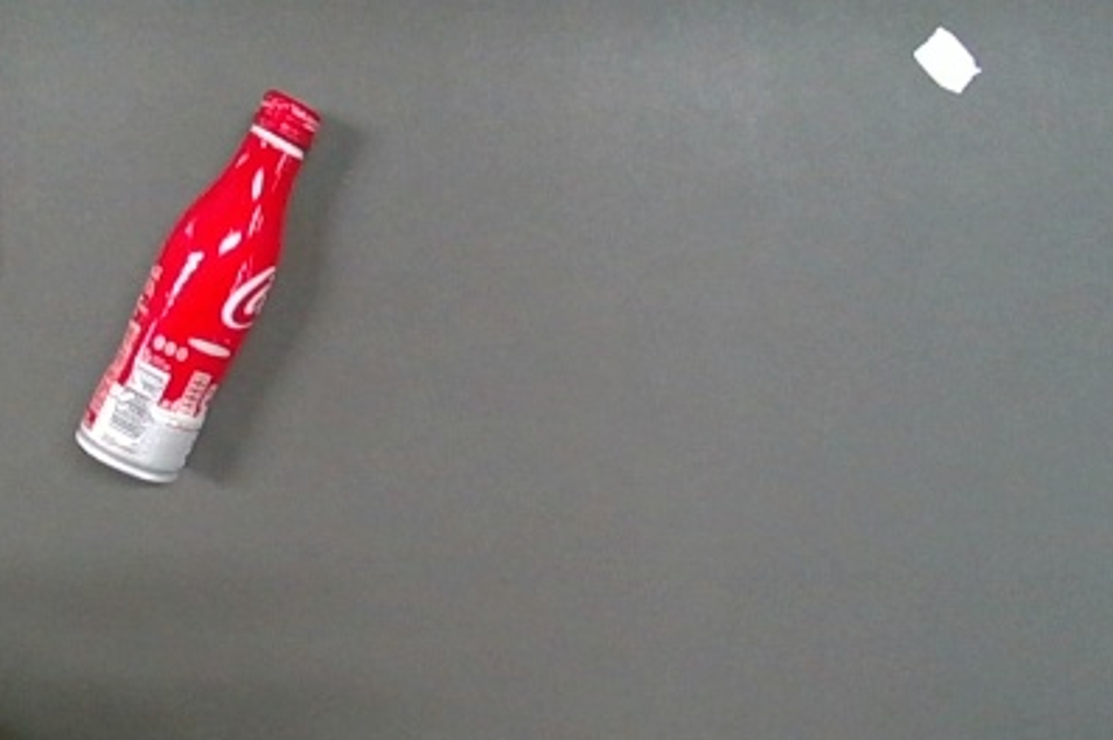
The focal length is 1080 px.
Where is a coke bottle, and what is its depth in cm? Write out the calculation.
Location: (208, 287)
Edges: (118, 465), (299, 102)
Size in the image = sqrt((299 - 118)^2 + (465 - 102)^2) = 406 px
Real size: about 18.7 cm
Depth = focal length * real size / size in the image = 1080 * 18.7 / 406 = 49.7 cm
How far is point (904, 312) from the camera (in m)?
0.53
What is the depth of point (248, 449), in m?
0.55
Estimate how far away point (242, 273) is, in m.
0.49
